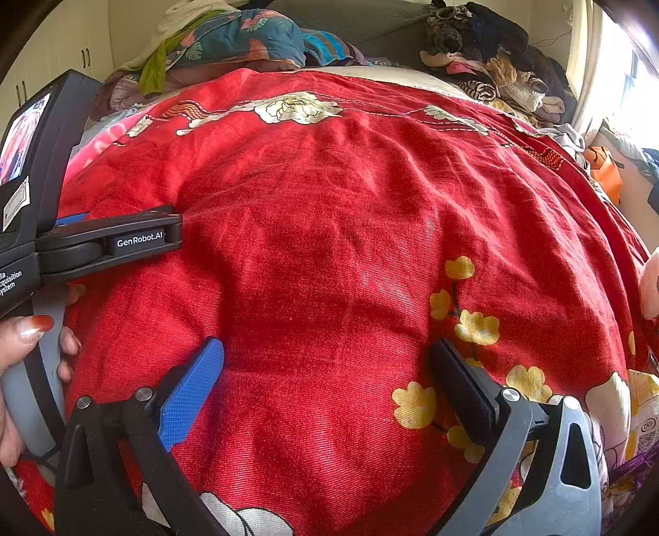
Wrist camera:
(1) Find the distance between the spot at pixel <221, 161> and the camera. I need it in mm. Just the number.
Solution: 158
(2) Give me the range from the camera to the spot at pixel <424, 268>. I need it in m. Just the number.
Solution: 0.112
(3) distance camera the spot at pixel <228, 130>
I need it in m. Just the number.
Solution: 0.179
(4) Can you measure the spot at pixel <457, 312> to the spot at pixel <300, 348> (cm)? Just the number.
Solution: 7.0
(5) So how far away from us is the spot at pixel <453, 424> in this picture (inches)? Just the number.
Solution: 3.0
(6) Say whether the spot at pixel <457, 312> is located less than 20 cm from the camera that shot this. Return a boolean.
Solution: true
